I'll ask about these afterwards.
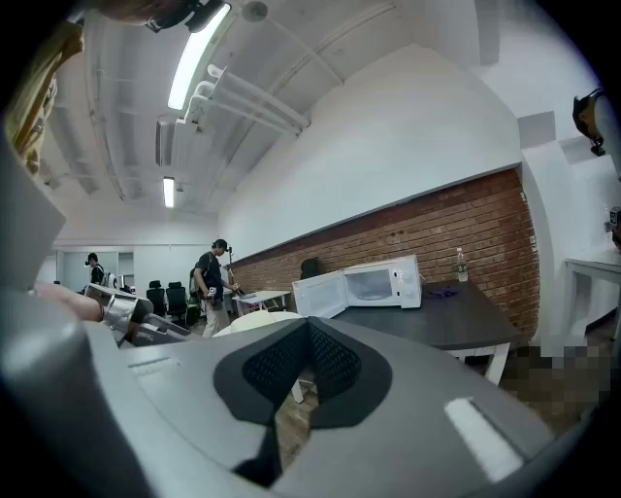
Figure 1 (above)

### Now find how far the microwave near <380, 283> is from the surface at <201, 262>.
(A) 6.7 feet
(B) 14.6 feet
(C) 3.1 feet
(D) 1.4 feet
A

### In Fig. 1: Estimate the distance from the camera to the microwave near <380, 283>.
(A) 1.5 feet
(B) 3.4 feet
B

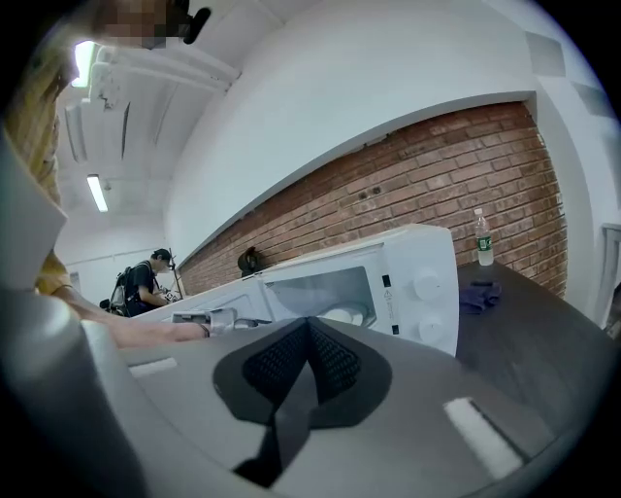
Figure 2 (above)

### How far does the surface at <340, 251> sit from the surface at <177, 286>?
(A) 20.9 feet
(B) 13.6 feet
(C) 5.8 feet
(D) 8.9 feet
B

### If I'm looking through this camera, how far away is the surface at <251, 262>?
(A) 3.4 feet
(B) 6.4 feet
A

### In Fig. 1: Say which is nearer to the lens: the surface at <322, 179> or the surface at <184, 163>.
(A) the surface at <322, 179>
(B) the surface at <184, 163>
A

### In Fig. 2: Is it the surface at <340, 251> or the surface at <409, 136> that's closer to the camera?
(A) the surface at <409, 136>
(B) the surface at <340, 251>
B

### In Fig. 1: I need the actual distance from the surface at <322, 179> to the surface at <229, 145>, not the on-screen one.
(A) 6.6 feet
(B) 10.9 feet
A

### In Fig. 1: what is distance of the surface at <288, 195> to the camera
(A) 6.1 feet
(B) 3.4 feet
A

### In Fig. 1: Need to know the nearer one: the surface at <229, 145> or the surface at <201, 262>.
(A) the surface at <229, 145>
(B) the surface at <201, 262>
B

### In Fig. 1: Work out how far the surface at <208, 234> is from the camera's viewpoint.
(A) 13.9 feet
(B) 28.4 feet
A

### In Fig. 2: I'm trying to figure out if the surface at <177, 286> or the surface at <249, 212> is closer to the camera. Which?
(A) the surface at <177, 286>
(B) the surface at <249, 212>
B

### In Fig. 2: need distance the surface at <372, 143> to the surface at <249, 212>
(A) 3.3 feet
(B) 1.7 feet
A

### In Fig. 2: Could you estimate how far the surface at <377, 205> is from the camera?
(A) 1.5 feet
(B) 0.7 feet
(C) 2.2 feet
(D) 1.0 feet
C

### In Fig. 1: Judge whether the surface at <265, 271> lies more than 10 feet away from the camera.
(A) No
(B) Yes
A

